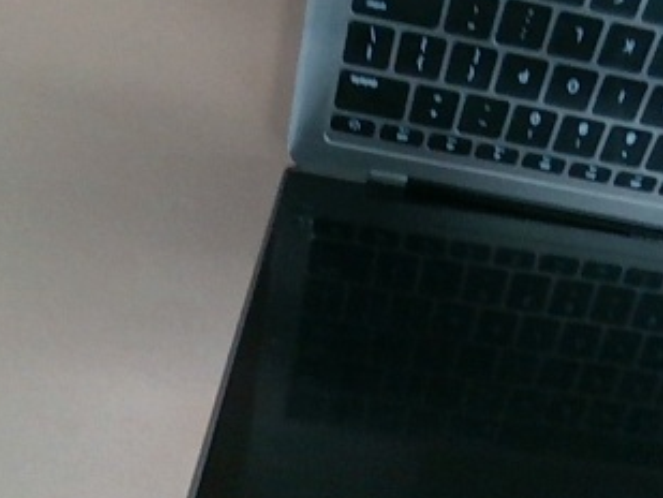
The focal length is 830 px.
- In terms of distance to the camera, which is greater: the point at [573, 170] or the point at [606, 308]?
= point at [573, 170]
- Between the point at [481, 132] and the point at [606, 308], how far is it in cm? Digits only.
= 8.5
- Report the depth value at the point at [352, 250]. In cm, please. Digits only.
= 28.9
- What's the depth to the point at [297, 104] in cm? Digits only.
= 32.3
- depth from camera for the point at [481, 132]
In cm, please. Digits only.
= 32.3
